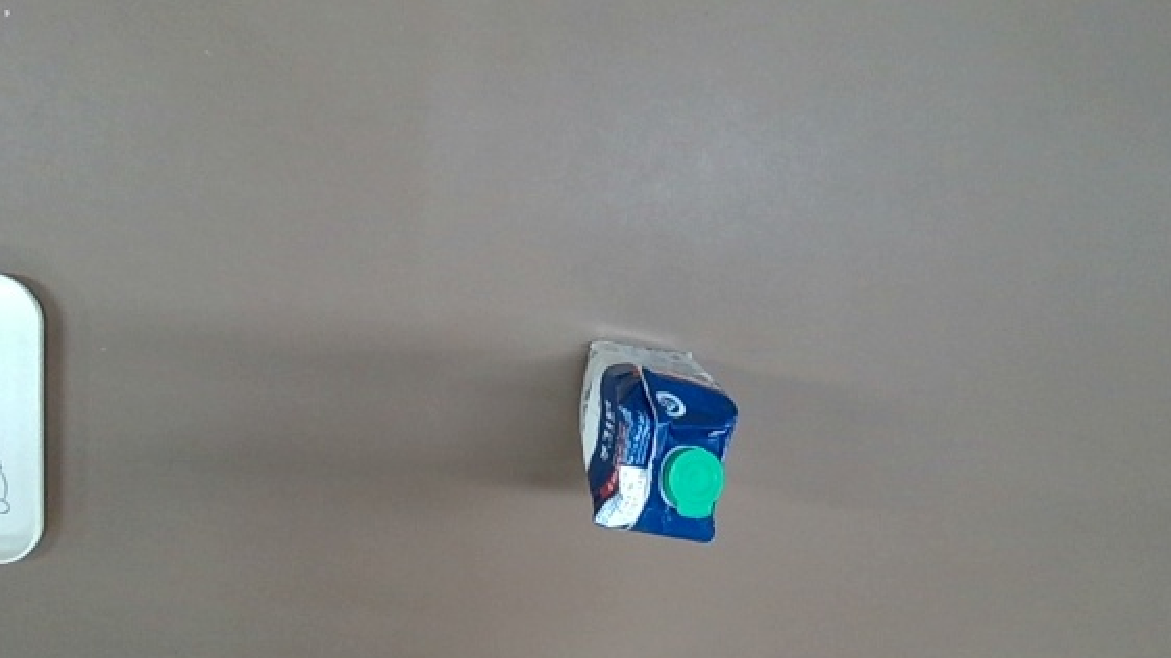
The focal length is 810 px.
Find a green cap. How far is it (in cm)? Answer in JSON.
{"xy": [690, 475], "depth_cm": 41.2}
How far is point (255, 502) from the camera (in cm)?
61.2
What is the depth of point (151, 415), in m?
0.597
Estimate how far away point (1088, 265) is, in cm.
58.7
